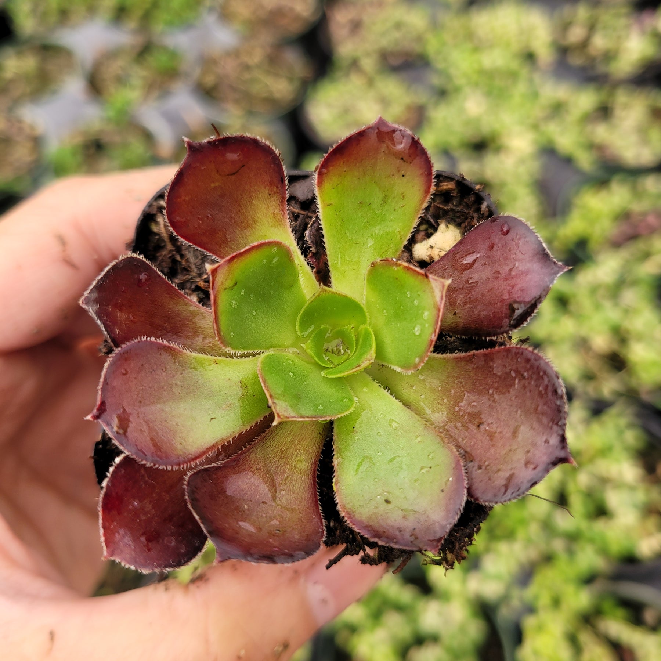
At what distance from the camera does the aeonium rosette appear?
The camera is separated from the aeonium rosette by 14.4 cm.
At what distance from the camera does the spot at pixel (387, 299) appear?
The camera is separated from the spot at pixel (387, 299) by 13.6 cm.
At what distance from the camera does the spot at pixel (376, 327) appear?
The camera is separated from the spot at pixel (376, 327) by 14.0 cm.
